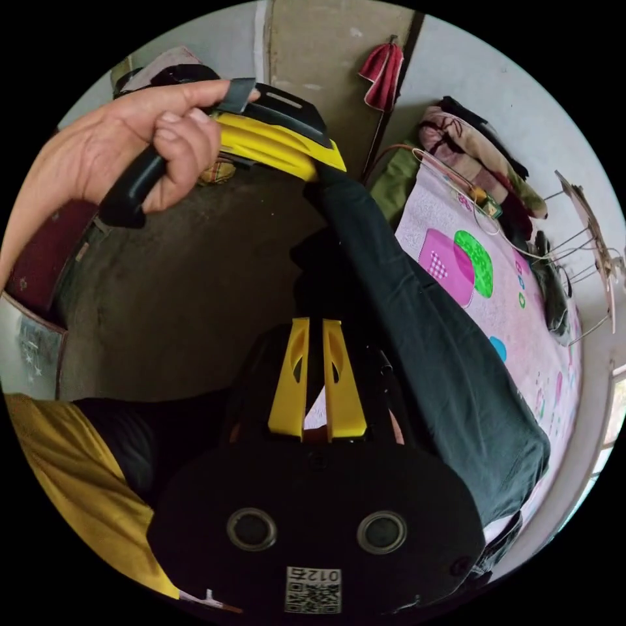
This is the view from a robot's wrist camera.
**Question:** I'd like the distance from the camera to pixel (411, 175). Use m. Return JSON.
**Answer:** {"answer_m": 0.350}

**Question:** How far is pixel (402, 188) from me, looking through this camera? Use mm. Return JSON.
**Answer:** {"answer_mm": 328}

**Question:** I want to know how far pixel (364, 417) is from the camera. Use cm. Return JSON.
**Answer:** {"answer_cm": 6.2}

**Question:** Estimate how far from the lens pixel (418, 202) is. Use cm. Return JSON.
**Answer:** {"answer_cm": 31.9}

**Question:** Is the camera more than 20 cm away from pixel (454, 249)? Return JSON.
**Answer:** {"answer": true}

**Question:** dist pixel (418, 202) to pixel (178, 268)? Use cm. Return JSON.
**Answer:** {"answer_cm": 145.3}

